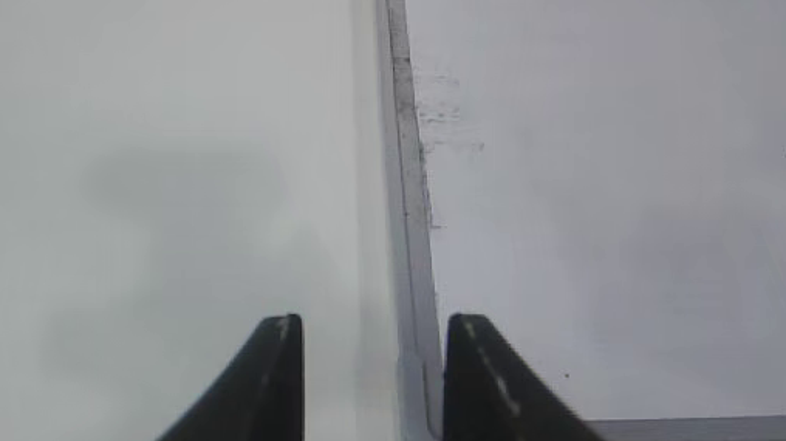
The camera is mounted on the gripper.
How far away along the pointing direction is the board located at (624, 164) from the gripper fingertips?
10.8 inches

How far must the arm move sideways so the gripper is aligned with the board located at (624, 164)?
5.2 inches to the right

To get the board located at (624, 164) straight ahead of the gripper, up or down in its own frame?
down

